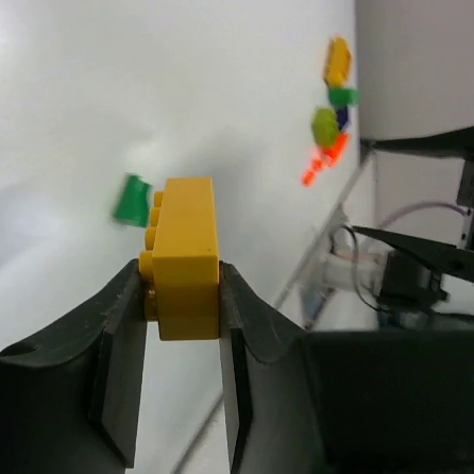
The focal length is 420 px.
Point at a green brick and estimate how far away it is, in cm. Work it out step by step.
Pixel: (133, 201)
Edge pixels: (128, 224), (139, 176)
Size in pixels = sqrt((139 - 128)^2 + (224 - 176)^2) = 49 px
Actual size ≈ 3.3 cm
Depth = focal length * actual size / size in pixels = 420 * 3.3 / 49 = 28.3 cm
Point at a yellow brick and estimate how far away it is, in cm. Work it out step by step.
Pixel: (186, 256)
Edge pixels: (152, 259), (219, 259)
Size in pixels = 219 - 152 = 67 px
Actual size ≈ 1.9 cm
Depth = focal length * actual size / size in pixels = 420 * 1.9 / 67 = 11.9 cm
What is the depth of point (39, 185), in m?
0.226
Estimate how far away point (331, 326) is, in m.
0.722
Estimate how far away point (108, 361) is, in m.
0.078
